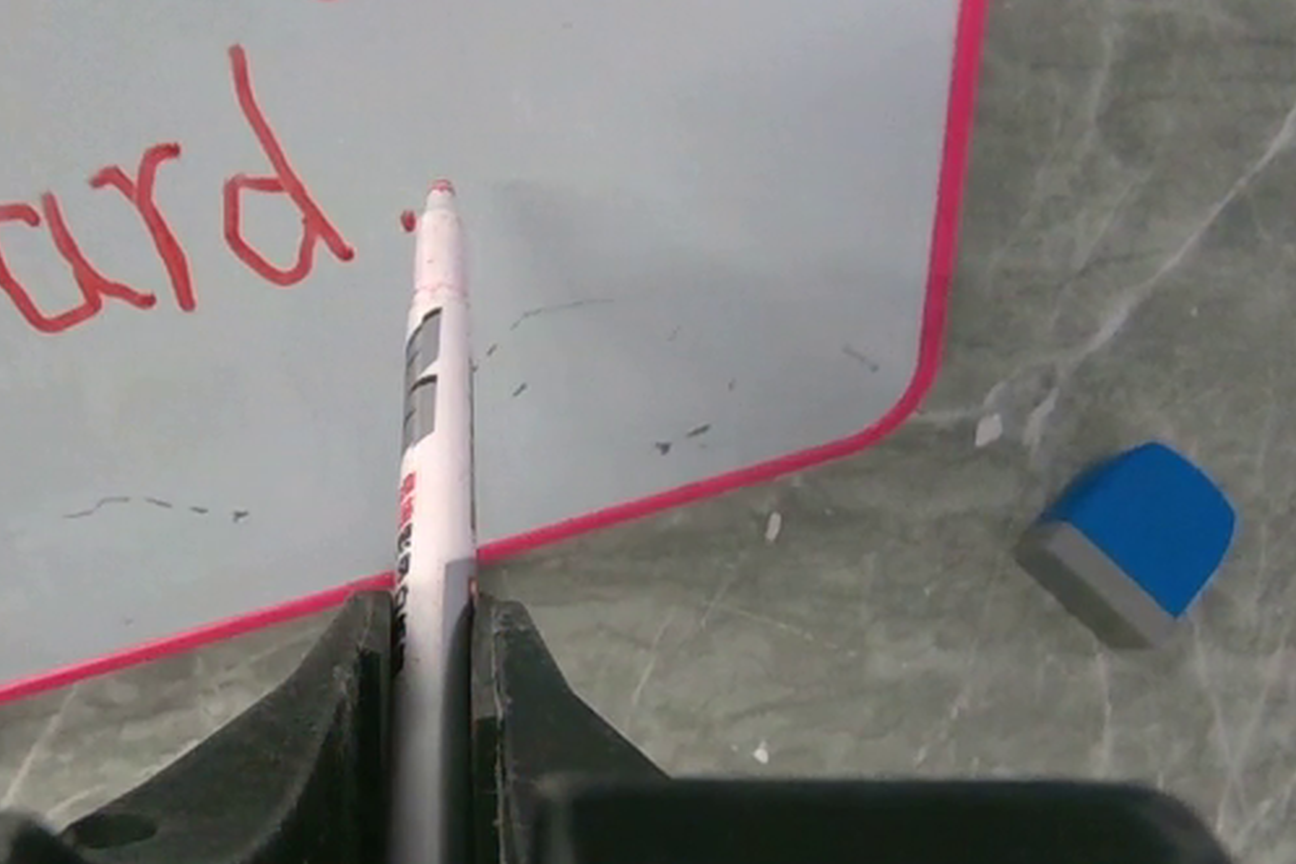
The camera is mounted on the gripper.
| less depth (the blue eraser vs the marker) | The marker. |
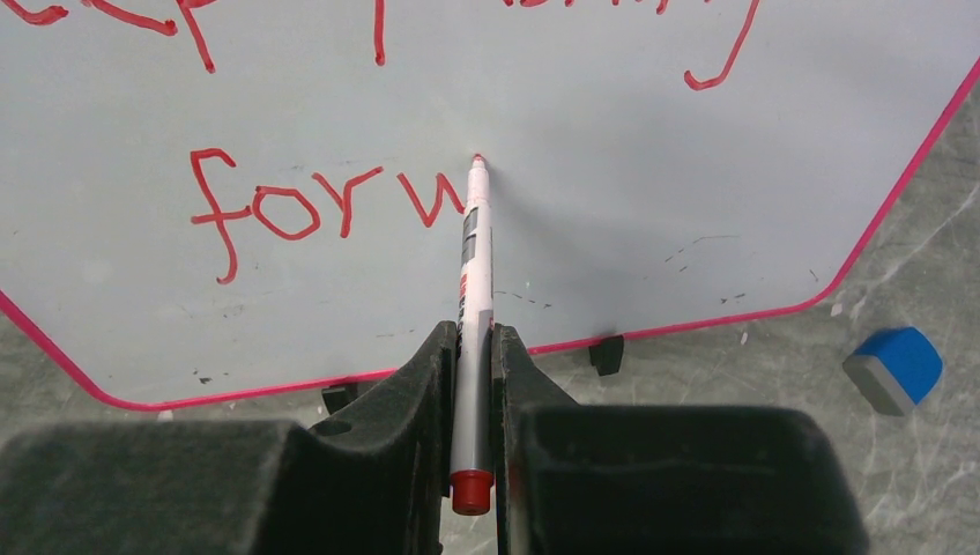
| less depth (the whiteboard vs the blue eraser) | The whiteboard. |
